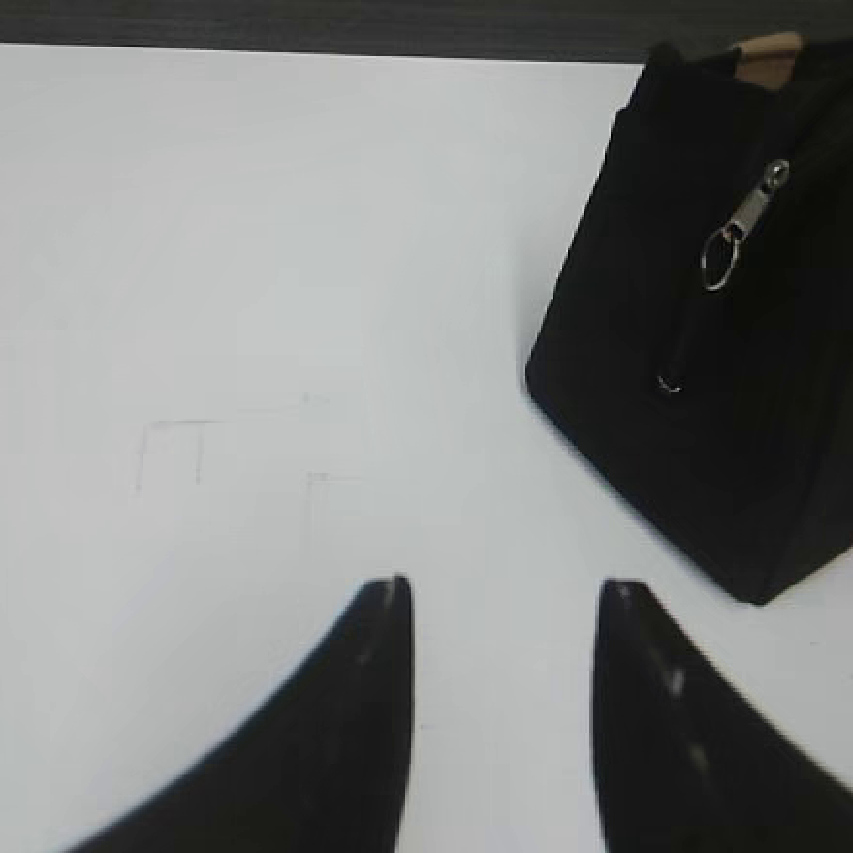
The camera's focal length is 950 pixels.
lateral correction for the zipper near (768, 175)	Right.
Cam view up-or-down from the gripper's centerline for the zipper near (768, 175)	Up.
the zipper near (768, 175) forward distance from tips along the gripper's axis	19 centimetres.
